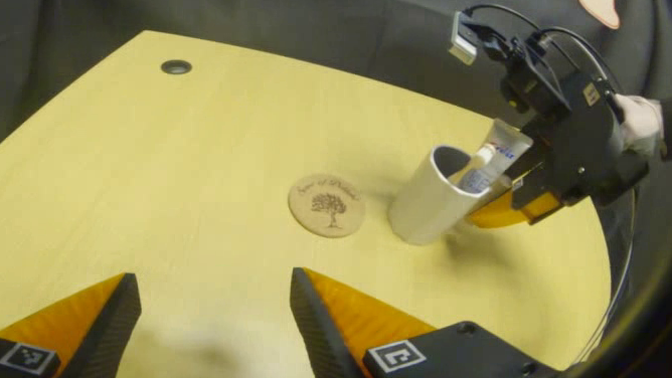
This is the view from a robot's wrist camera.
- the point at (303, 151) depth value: 18.1 inches.
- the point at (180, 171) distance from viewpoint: 14.3 inches.
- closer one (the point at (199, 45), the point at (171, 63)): The point at (171, 63).
